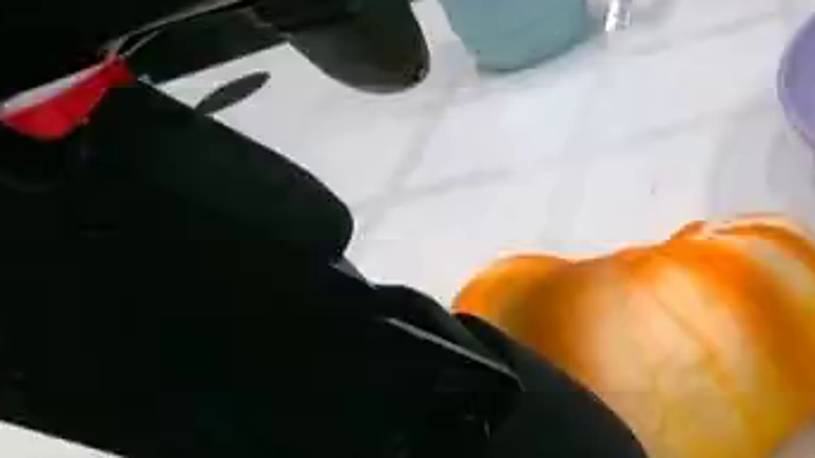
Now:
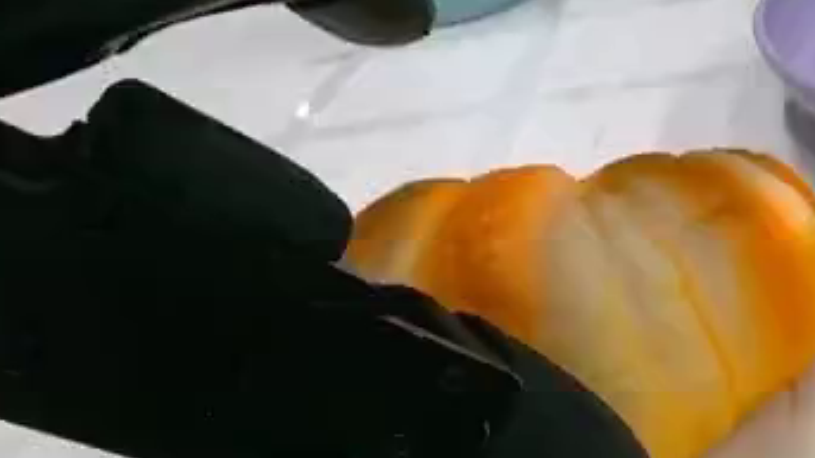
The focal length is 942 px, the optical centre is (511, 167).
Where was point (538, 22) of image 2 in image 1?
[598, 61]
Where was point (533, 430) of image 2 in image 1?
on the gripper
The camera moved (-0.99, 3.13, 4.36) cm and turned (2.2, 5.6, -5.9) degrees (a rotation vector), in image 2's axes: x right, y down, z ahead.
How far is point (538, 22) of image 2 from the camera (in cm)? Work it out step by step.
Same point in image 1: (598, 61)
Lens distortion: small
Corrected for the turn = (598, 61) rotated by (-2.2, -5.6, 5.9) degrees = (514, 103)
Parallax in y = 103 - 22 = 81 px
Pixels from centre = 103 - 167 = -64 px
Depth = (focal length * move down - pixels from centre * move ahead) / parallax = (942 * 3.13 - (-64) * 4.36) / 81 = (2948.46 - (-279.04)) / 81 = 3227.5 / 81 = 39.8 cm
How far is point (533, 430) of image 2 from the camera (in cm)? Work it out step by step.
Same point in image 1: it moves with the camera, so can't triangulate
Depth by eye ≈ 10.6 cm
